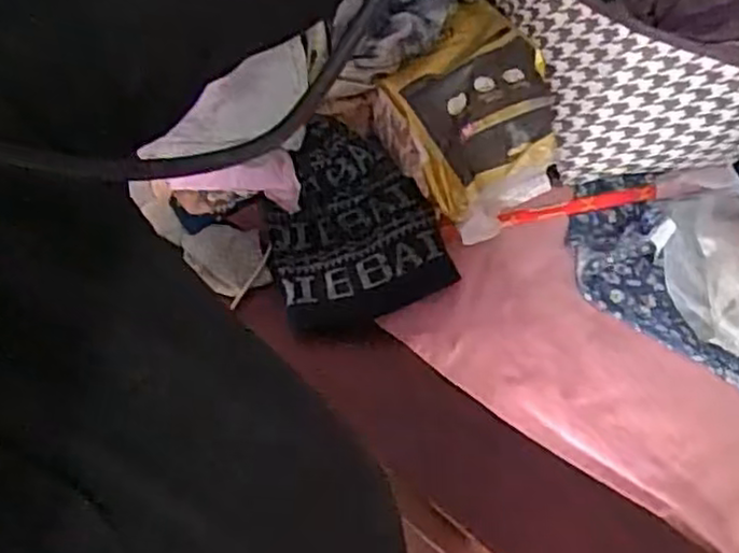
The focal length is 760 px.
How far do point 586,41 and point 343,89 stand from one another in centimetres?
23.5

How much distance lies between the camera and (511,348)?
713mm

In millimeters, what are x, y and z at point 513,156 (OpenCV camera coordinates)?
(131, -110, 694)

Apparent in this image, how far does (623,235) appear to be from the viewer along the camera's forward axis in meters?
0.757

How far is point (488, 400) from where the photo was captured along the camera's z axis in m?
0.714

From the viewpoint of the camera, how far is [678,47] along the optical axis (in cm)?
66.9

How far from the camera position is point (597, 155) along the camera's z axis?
2.489 ft

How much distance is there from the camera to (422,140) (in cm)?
70.1

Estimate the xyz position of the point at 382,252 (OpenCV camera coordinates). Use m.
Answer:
(0.013, -0.023, 0.730)

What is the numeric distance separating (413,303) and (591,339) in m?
0.172

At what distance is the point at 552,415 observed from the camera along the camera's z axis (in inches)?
27.22

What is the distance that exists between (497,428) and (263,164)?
33.6 centimetres

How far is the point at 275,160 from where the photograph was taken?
2.457ft

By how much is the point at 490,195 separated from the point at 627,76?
0.164 m

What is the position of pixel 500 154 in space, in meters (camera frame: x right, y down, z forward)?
(0.118, -0.110, 0.687)

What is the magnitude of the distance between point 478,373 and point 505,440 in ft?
0.217

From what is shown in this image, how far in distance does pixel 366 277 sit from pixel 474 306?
0.108 m

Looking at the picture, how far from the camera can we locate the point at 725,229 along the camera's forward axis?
78.2 cm

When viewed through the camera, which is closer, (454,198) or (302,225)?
(454,198)

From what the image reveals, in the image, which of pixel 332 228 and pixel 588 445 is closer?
pixel 588 445
